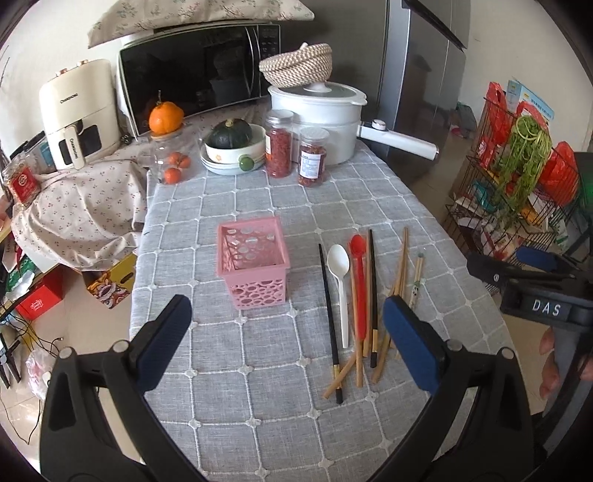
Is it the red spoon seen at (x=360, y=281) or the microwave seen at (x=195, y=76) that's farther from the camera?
The microwave is more distant.
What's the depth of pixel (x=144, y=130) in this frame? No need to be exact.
It's about 18 inches away.
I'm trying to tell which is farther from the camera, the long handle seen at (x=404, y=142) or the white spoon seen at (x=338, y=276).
It's the long handle.
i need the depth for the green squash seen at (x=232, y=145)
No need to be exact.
It's roughly 19 inches from the lens.
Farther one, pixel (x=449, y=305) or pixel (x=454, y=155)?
It's pixel (x=454, y=155).
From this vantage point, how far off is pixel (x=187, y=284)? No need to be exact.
Its depth is about 13 inches.
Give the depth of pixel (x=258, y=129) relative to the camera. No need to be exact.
It's 20 inches away.
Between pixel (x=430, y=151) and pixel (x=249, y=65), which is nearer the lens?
Pixel (x=430, y=151) is the nearer one.
